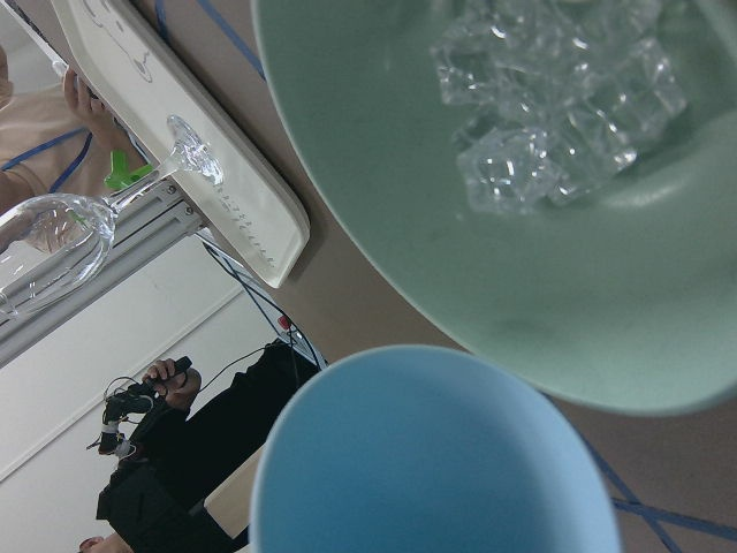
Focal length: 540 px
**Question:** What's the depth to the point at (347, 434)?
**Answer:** The point at (347, 434) lies at roughly 16.0 centimeters from the camera.

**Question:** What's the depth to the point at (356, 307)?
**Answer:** The point at (356, 307) lies at roughly 43.2 centimeters from the camera.

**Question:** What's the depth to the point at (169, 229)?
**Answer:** The point at (169, 229) lies at roughly 62.4 centimeters from the camera.

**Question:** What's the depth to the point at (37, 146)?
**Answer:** The point at (37, 146) lies at roughly 118.6 centimeters from the camera.

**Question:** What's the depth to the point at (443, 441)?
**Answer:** The point at (443, 441) lies at roughly 16.3 centimeters from the camera.

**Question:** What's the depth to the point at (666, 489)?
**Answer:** The point at (666, 489) lies at roughly 25.7 centimeters from the camera.

